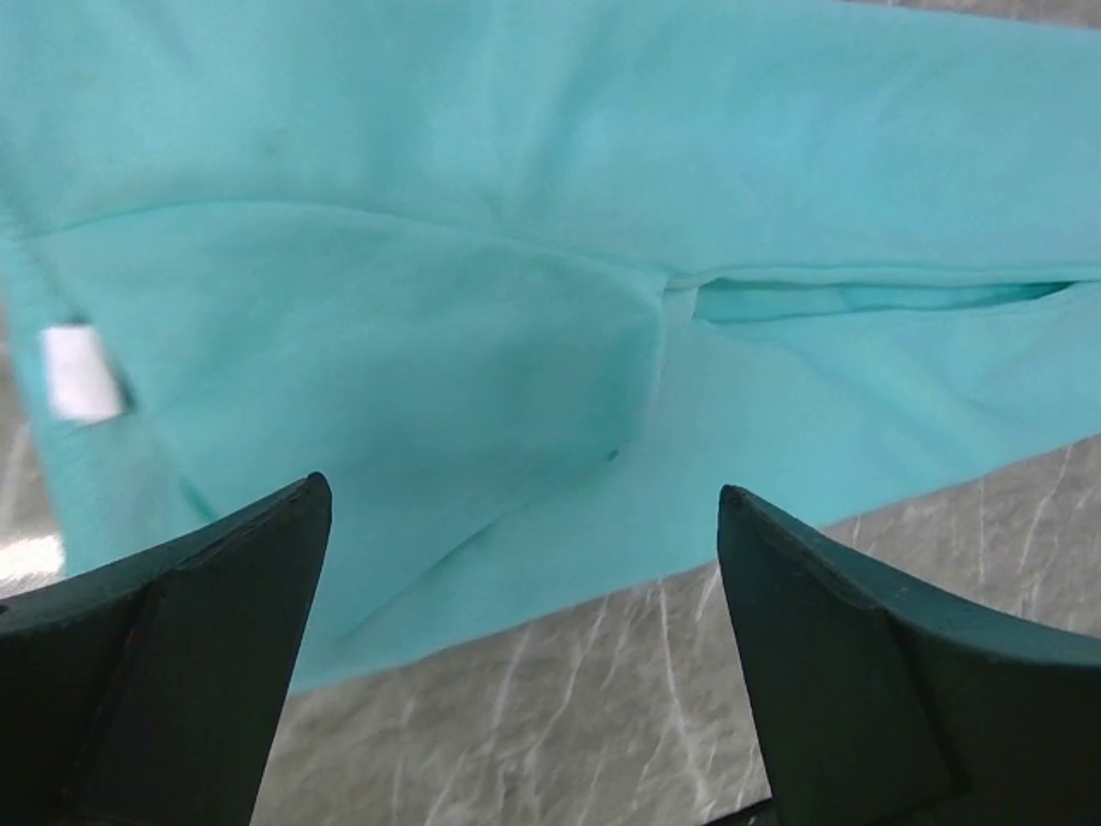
the white label at (x=79, y=369) distance to camera:
0.192 m.
the white label at (x=79, y=369) span:
0.029 m.
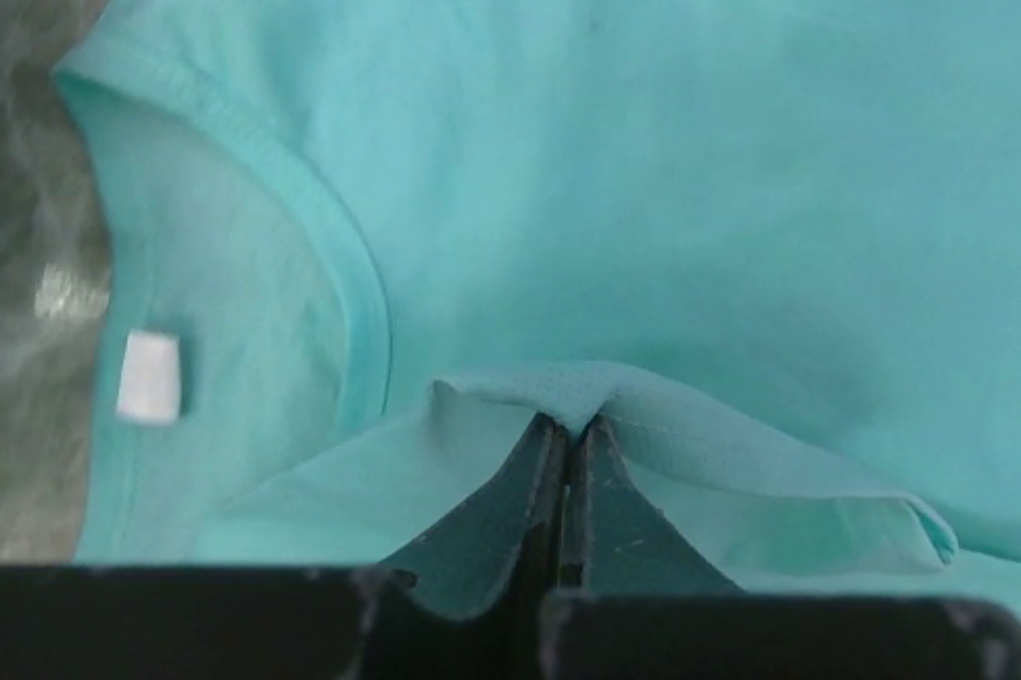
the small white label at (x=151, y=376) distance to camera:
0.238 m.
the small white label at (x=151, y=376) span:
0.027 m.
